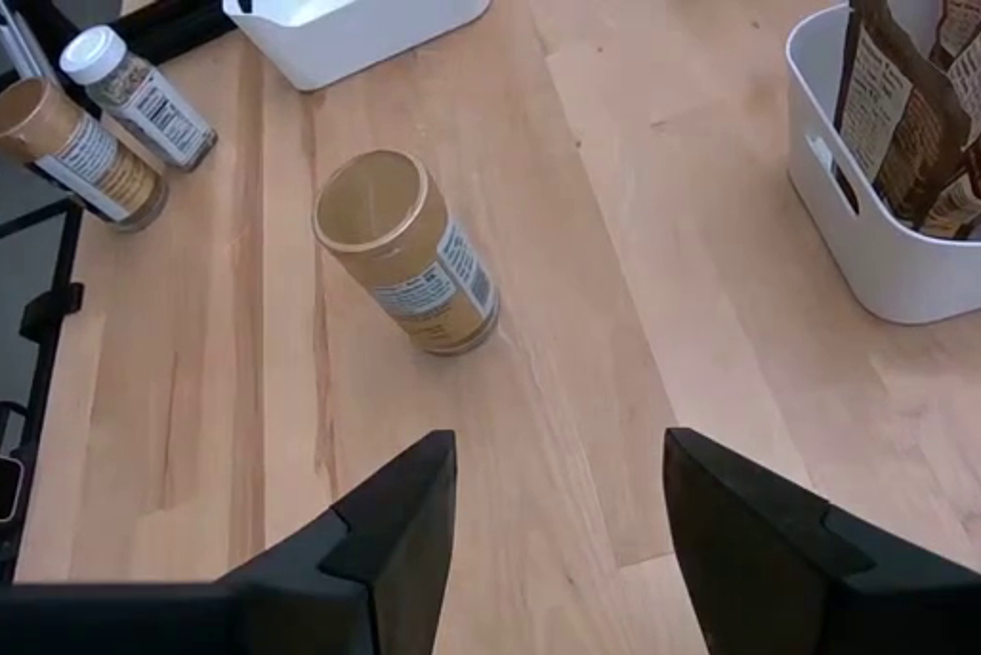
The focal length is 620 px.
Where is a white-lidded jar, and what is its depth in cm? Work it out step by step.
Position in the image: (123, 79)
Endpoints: (119, 121), (160, 73)
Apparent size = √((160 - 119)² + (121 - 73)²) = 63 px
Real size ≈ 4.8 cm
Depth = focal length × real size / apparent size = 620 × 4.8 / 63 = 47.2 cm
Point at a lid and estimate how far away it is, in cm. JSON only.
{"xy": [92, 54], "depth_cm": 43.0}
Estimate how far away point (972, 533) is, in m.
0.25
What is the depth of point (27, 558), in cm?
38.9
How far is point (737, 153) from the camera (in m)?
0.36
